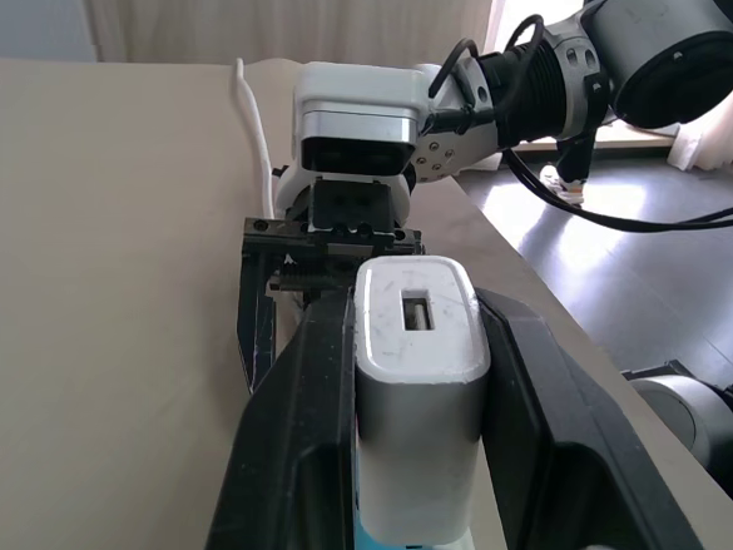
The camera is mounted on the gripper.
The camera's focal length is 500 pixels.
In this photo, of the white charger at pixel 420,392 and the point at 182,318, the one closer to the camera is the white charger at pixel 420,392.
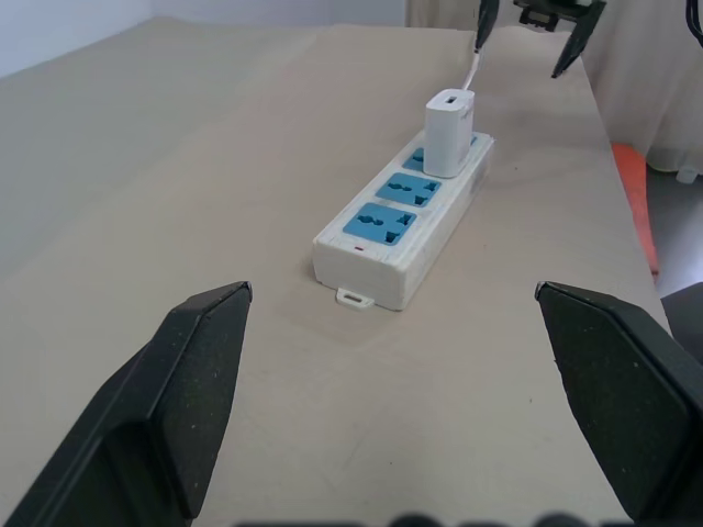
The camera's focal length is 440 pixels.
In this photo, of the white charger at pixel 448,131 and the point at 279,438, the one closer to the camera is the point at 279,438.
